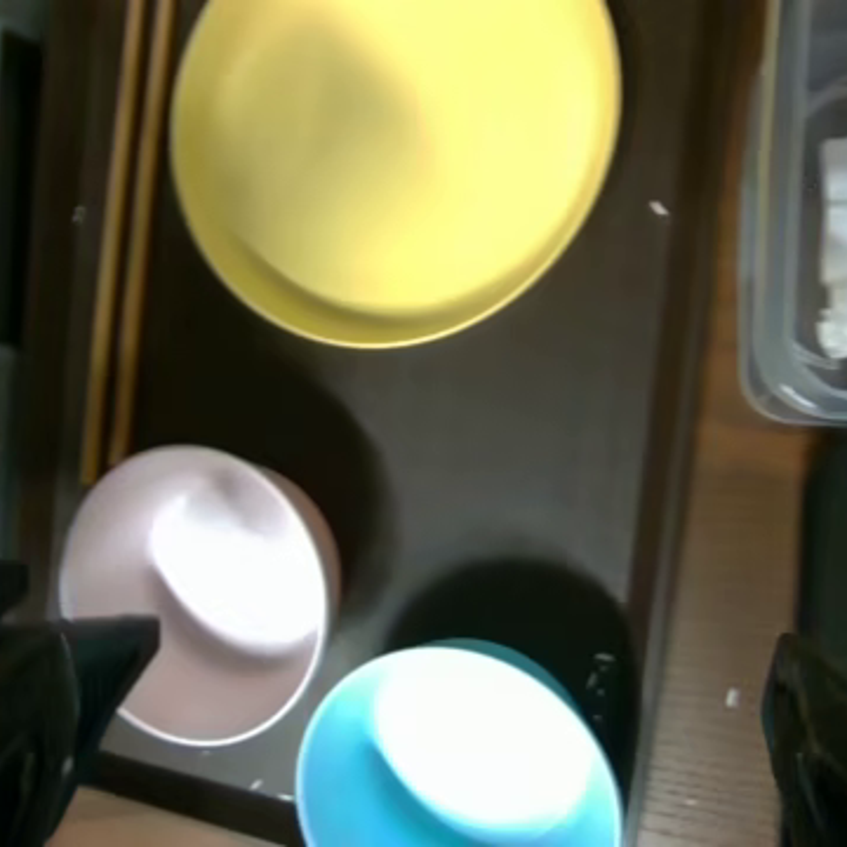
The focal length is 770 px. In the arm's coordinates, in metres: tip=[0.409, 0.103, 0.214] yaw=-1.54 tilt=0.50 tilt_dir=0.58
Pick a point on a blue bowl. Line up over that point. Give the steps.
Blue bowl: at (361, 810)
Where the gripper would land: (565, 506)
Offset right in the image: about -0.079 m
Offset up in the image: about -0.124 m
Image right, in the arm's axes = (cos(yaw), sin(yaw)) = (cos(-1.54), sin(-1.54)) = (0.031, -1.000)
Image up, in the arm's axes = (-sin(yaw), cos(yaw)) = (1.000, 0.031)
Move = offset right * image right + offset up * image up = -0.079 * (0.031, -1.000) + (-0.124) * (1.000, 0.031) = (-0.126, 0.075) m
New position = tip + move = (0.409, 0.103) + (-0.126, 0.075) = (0.283, 0.178) m
Distance to move = sqrt((-0.126)^2 + 0.075^2) = 0.147 m
Lined up already (within 0.02 m)? 0.147 >= 0.02, so no
